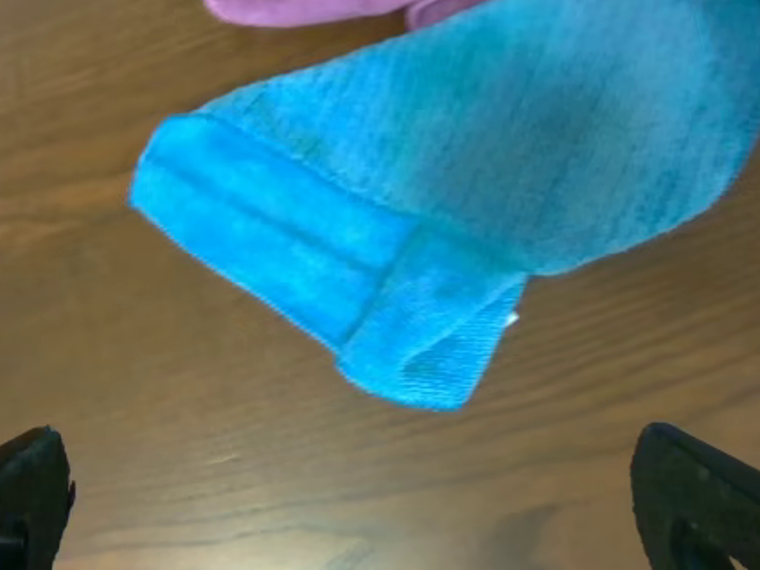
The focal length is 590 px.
Q: In the approach direction, what's the distance between the fingertips and the blue cloth at (441, 168)?
A: Approx. 7.0 inches
Q: To point the jaws dead-on at the blue cloth at (441, 168), how much should they move horizontally and vertically in the gripper frame?
A: 1.7 inches to the right; 0.0 inches up
